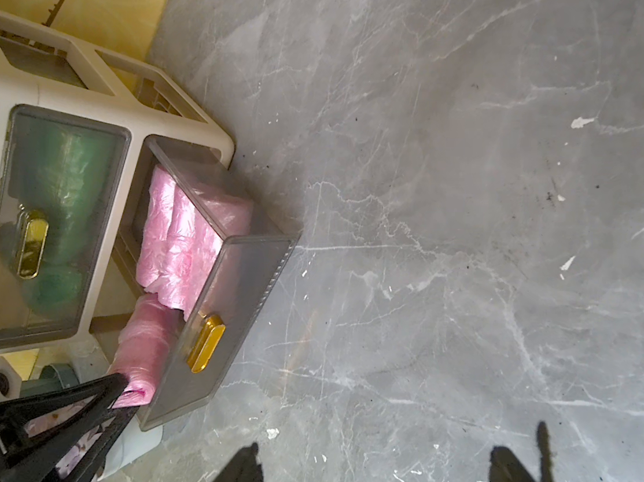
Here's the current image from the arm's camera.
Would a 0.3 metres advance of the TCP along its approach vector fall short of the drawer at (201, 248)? no
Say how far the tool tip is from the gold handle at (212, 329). 0.22 metres
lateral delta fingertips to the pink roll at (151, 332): 0.17 metres to the left
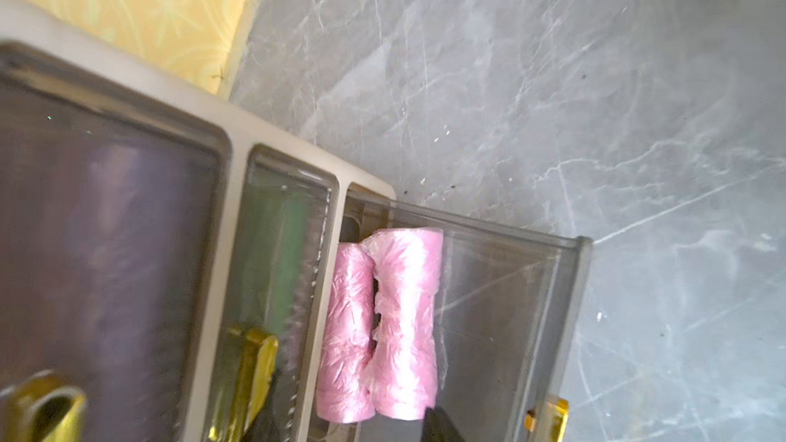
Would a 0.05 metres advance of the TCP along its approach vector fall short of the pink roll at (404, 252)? yes
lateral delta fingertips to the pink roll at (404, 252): 0.03 metres to the right
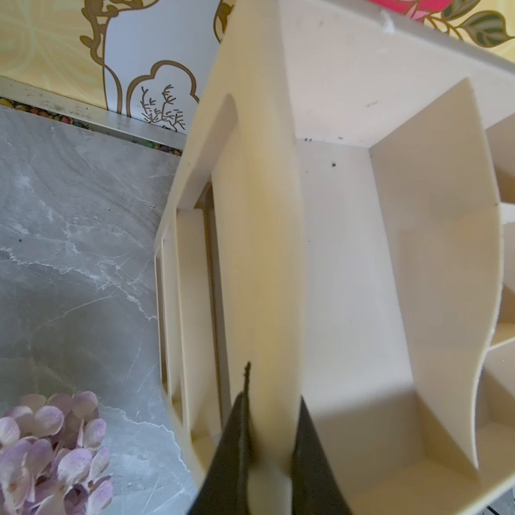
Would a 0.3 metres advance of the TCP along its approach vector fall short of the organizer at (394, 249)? no
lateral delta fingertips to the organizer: 0.08 metres to the right
